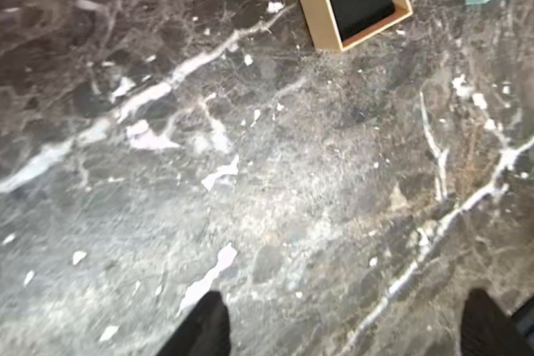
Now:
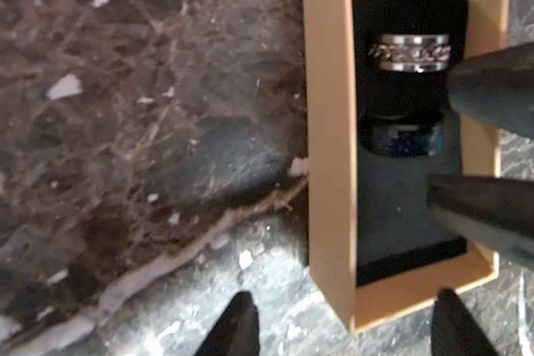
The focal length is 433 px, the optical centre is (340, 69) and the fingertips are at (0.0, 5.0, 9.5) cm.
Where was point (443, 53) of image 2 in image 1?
out of view
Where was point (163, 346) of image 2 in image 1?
[208, 105]
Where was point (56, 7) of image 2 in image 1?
out of view
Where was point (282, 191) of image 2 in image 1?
[264, 21]
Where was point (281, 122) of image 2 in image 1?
out of view
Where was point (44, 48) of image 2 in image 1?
out of view
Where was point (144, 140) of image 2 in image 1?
out of view
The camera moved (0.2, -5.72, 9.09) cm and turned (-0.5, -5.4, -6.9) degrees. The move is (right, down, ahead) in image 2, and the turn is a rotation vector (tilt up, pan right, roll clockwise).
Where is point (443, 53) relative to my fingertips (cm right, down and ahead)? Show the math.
Same point in image 1: out of view, so can't triangulate
Depth by eye ~ 10.6 cm
Right of the camera = (x - centre x) * depth / focal length = (443 - 340) * 10.6 / 433 = 2.5 cm
Down from the camera = (y - centre y) * depth / focal length = (53 - 69) * 10.6 / 433 = -0.4 cm
From the fingertips = (right, down, depth) - fingertips = (2.5, -0.4, 10.6) - (0.0, 5.0, 9.5) = (2.5, -5.4, 1.1) cm
Between the fingers? no
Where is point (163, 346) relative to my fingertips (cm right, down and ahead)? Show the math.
Same point in image 1: (208, 105)
Lens distortion: small
Without the rotation = (208, 105) rotated by (0.5, 5.4, 6.9) degrees = (248, 87)
Parallax in y = 87 - 346 = -259 px
Pixels from centre = 87 - 69 = 18 px
Depth = (focal length * move down - pixels from centre * move ahead) / parallax = (433 * (-5.72) - 18 * 9.09) / (-259) = (-2476.76 - 163.62) / (-259) = -2640.38 / (-259) = 10.2 cm
Right of the camera ~ -4.2 cm
Down from the camera ~ 6.1 cm
From the fingertips = (right, down, depth) - fingertips = (-4.2, 6.1, 10.2) - (0.0, 5.0, 9.5) = (-4.2, 1.1, 0.7) cm
Between the fingers? maybe
